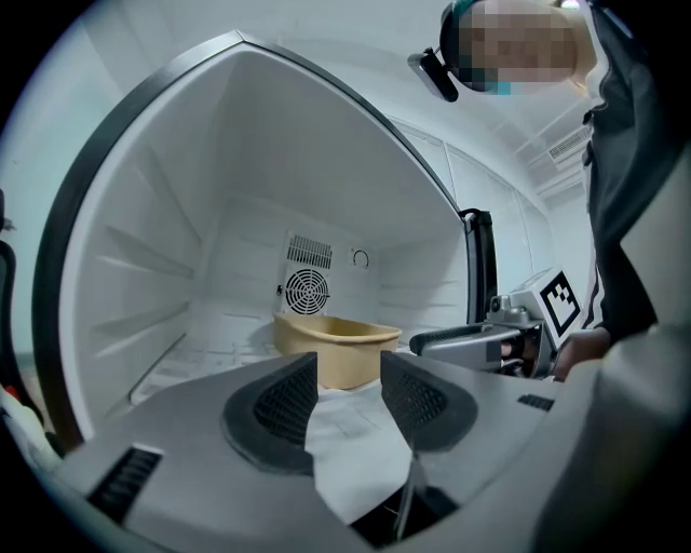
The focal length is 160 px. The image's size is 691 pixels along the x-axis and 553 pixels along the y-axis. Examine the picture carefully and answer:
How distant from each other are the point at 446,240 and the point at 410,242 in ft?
0.246

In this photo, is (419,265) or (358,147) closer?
(358,147)

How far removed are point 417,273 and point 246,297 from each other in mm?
309

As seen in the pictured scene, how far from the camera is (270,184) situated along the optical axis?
0.200 m

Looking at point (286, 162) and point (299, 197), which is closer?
point (286, 162)

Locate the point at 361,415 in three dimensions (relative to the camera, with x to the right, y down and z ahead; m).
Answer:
(0.026, 0.293, 0.280)

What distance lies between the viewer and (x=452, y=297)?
25.1cm

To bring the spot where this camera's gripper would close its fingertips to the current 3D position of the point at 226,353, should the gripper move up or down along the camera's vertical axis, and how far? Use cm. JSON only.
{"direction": "down", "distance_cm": 6.3}

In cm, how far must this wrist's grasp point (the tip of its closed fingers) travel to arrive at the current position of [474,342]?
10.4

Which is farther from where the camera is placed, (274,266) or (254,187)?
(274,266)

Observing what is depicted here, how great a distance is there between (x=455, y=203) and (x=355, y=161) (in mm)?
187

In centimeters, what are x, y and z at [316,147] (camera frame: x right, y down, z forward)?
(-3.2, -13.2, 14.1)

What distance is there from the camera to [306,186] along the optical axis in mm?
203

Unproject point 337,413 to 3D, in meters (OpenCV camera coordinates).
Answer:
(-0.023, 0.289, 0.283)

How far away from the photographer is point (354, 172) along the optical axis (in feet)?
0.569

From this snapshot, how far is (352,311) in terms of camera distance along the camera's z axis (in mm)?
348

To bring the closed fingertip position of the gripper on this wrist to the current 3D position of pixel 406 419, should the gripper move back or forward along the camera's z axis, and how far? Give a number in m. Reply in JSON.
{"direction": "back", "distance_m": 0.034}

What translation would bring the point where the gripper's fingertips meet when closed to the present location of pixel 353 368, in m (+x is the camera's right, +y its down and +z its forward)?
(-0.004, 0.024, 0.015)

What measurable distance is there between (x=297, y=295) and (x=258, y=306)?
0.214 feet

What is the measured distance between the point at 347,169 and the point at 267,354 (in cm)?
29.0

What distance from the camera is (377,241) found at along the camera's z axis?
0.364 meters

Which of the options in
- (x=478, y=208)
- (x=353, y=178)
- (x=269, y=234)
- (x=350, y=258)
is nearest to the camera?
(x=353, y=178)

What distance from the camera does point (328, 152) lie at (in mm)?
148

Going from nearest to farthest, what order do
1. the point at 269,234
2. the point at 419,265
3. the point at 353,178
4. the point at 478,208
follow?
the point at 353,178 → the point at 269,234 → the point at 419,265 → the point at 478,208

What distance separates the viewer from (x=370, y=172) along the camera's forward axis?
0.564 feet

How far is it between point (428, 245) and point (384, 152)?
20.9 centimetres

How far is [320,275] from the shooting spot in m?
0.300
